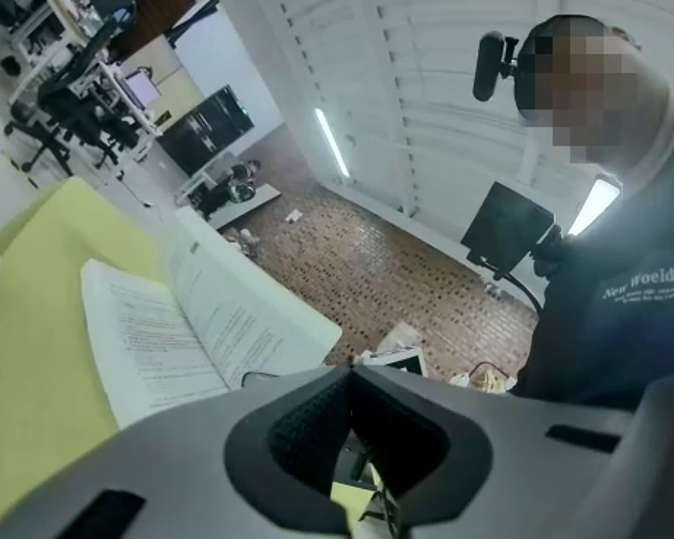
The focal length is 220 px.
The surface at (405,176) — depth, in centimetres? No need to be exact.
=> Somewhere near 288 cm.
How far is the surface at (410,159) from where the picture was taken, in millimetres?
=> It's 2687 mm away.
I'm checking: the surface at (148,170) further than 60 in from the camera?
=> Yes.
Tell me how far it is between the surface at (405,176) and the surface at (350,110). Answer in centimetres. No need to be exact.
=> Around 127 cm.
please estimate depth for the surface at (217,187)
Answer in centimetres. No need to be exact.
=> The surface at (217,187) sits about 385 cm away.
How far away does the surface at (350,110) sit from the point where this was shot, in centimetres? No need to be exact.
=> The surface at (350,110) sits about 274 cm away.
